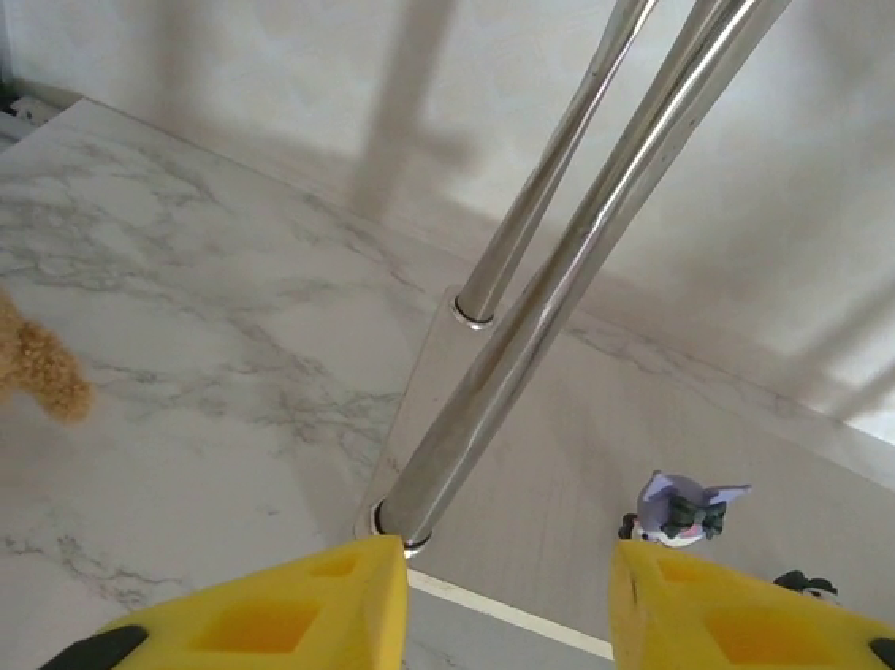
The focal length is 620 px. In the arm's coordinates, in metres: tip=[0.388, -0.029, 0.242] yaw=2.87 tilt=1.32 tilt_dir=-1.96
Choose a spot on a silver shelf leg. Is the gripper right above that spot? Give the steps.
Silver shelf leg: pixel (723, 30)
Where the gripper would land: below the picture
Gap right in the picture ~ 0.014 m
Gap up in the picture ~ 0.086 m
Picture right, in the arm's axes = (cos(yaw), sin(yaw)) = (cos(2.87), sin(2.87)) = (-0.963, 0.268)
Picture up, in the arm's axes = (-sin(yaw), cos(yaw)) = (-0.268, -0.963)
Move = gap right * picture right + gap up * picture up = 0.014 * (-0.963, 0.268) + 0.086 * (-0.268, -0.963) = (-0.037, -0.079) m
Target = tip + move = (0.388, -0.029) + (-0.037, -0.079) = (0.351, -0.108) m
Distance to move = sqrt((-0.037)**2 + (-0.079)**2) = 0.087 m
Lined up (within 0.02 m)? 0.087 >= 0.02, so no
